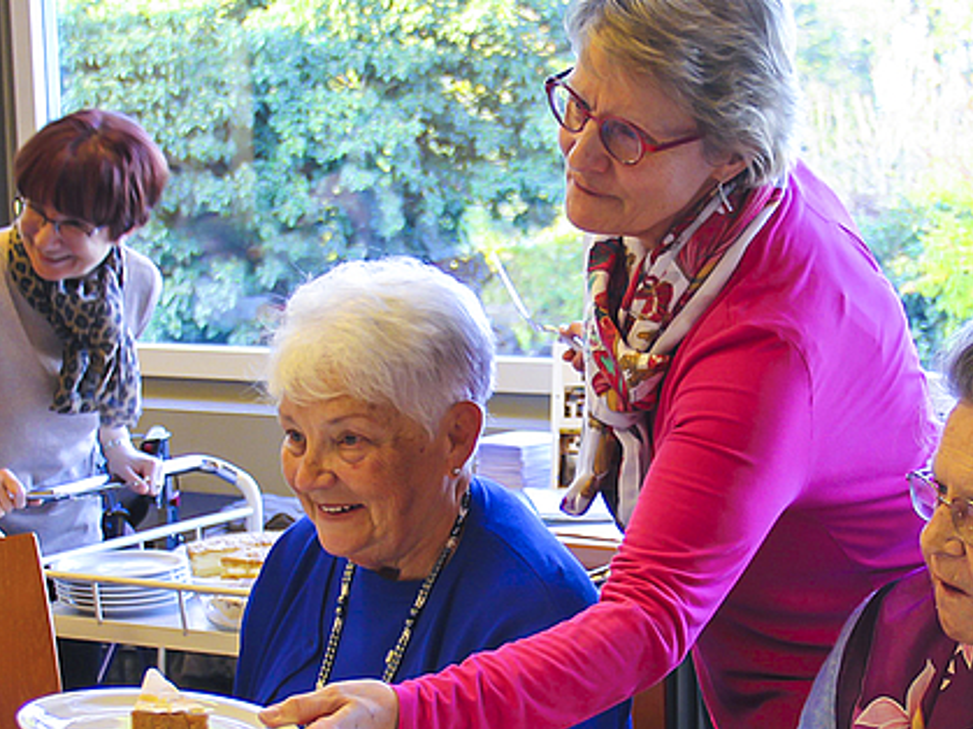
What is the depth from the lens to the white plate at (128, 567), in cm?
283.0
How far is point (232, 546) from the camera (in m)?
2.795
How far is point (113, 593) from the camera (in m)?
2.766
